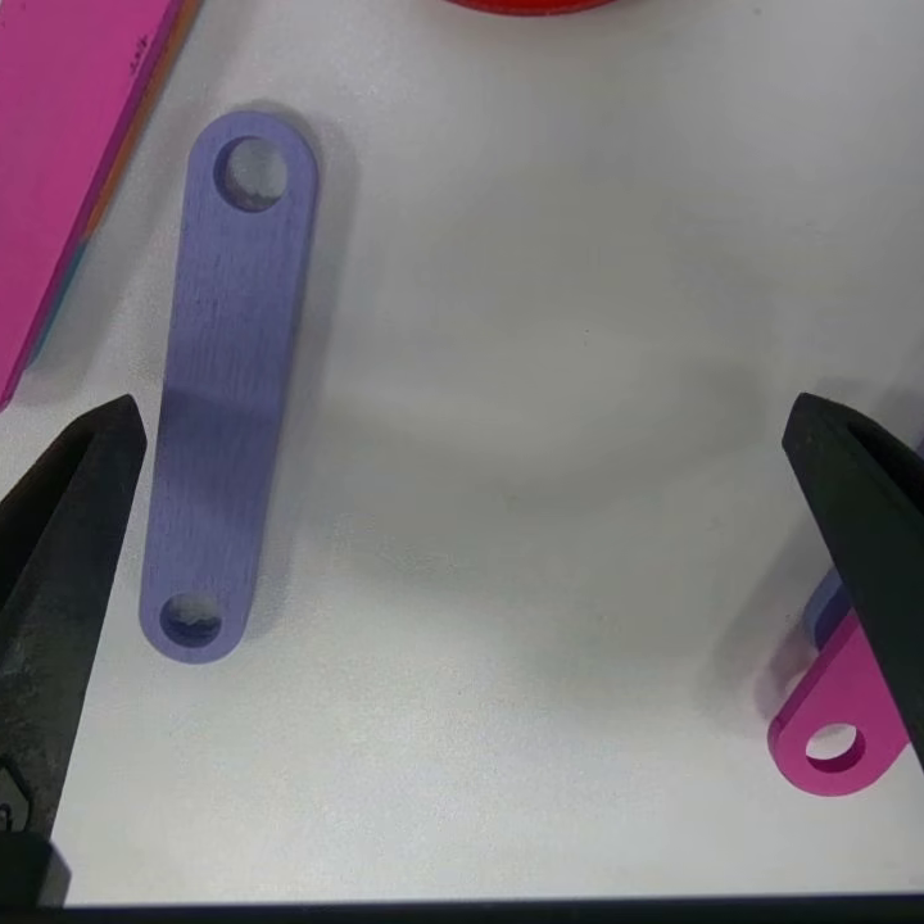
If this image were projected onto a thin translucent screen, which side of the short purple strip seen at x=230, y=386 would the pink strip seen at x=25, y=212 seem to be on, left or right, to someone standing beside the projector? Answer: left
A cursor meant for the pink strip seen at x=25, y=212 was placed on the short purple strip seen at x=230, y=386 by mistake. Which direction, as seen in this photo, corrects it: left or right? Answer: left
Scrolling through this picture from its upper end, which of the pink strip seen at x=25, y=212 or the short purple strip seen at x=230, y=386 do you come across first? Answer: the pink strip
